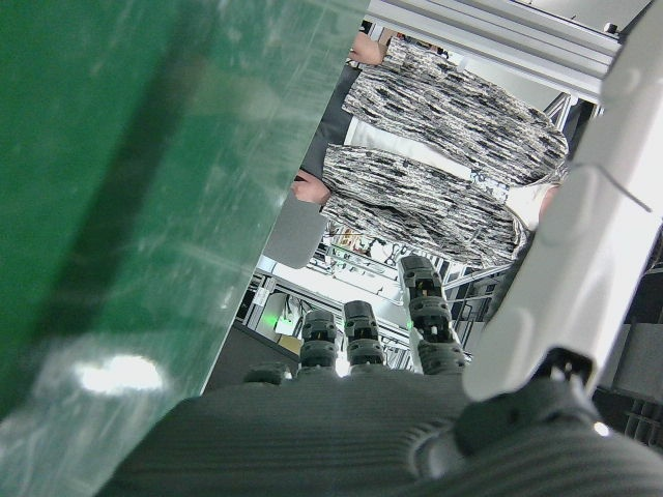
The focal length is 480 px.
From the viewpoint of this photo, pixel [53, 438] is 118 millimeters away.
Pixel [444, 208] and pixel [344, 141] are 335 millimeters apart.
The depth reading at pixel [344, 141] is 1308 millimeters.
